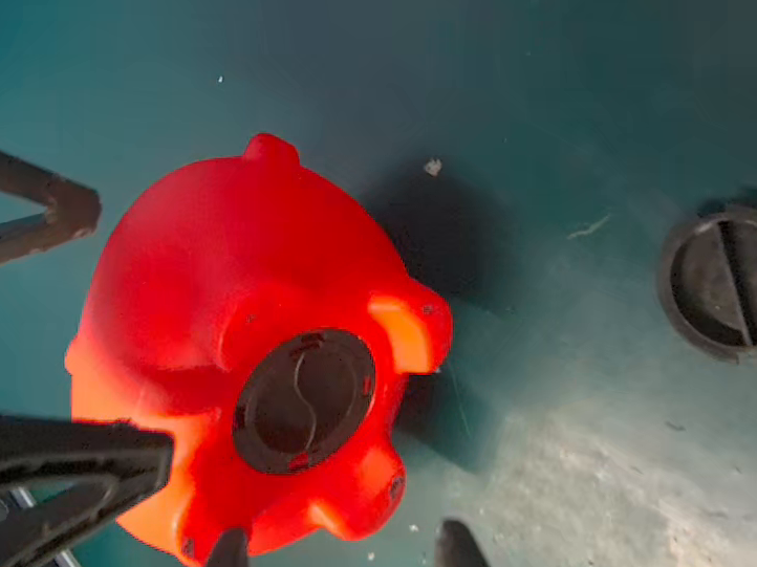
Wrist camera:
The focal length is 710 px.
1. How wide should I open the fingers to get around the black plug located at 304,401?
That'd be about 4.3 cm.
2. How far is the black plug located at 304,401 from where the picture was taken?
I'd say 19.0 cm.
